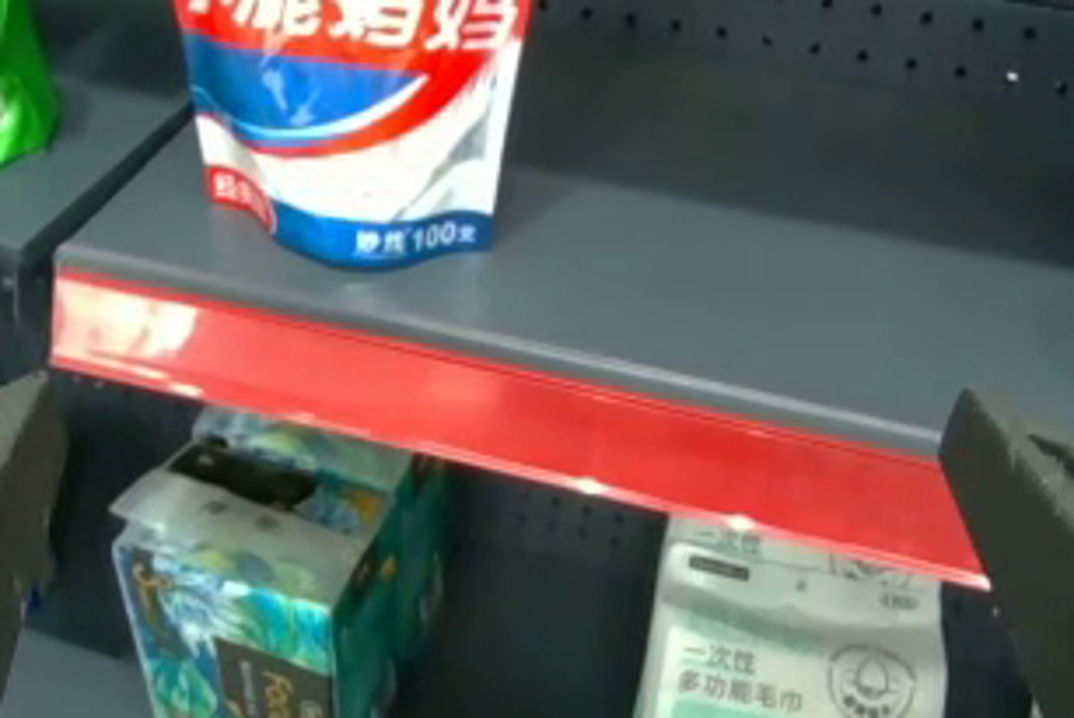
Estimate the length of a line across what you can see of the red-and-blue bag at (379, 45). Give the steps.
Real span ≈ 12.4 cm
Opposite edges: (187, 45), (523, 45)
Apparent span = 523 - 187 = 336 px
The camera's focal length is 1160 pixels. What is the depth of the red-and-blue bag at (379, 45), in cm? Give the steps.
Depth = focal length · real span / apparent span = 1160 · 12.4 / 336 = 42.8 cm
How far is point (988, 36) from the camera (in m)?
0.547
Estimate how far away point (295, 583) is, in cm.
57.9
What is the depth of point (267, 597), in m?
0.578
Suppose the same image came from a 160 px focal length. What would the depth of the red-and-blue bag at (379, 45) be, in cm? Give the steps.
Depth = focal length · real span / apparent span = 160 · 12.4 / 336 = 5.9 cm
